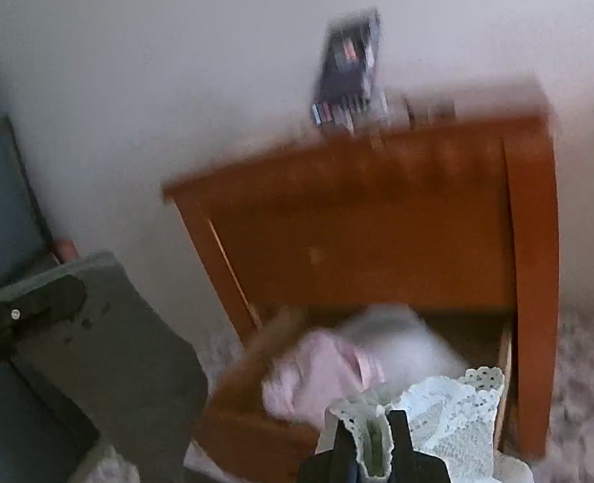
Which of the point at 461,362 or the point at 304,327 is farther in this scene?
the point at 304,327

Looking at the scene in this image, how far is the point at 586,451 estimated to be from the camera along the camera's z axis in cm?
41.4

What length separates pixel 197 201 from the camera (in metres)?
0.532

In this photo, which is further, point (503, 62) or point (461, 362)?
point (503, 62)

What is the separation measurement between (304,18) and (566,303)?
2.574 ft

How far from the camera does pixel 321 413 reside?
0.411 meters

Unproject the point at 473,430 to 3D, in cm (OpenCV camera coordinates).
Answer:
(6.5, 6.9, 12.7)

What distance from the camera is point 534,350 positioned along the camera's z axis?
1.266 feet

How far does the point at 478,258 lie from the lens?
384mm

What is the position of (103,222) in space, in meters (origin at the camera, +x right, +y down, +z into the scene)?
(-0.733, -0.099, 1.402)

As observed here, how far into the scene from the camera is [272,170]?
428mm

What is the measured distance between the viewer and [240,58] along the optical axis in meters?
0.816

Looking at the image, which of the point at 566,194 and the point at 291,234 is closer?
the point at 291,234

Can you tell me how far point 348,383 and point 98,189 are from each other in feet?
4.059

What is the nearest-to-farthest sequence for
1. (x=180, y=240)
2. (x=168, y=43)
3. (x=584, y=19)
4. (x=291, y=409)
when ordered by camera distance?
(x=291, y=409), (x=584, y=19), (x=168, y=43), (x=180, y=240)

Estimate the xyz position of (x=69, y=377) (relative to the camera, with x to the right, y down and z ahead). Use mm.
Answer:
(-131, 68, 190)

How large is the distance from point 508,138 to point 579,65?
0.403m

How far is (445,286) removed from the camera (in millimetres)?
418

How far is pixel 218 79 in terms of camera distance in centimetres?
86.8

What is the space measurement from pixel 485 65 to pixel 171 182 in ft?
1.756

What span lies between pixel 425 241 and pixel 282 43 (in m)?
0.565

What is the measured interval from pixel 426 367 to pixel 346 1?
64.5cm

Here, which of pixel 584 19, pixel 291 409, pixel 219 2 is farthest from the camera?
pixel 219 2
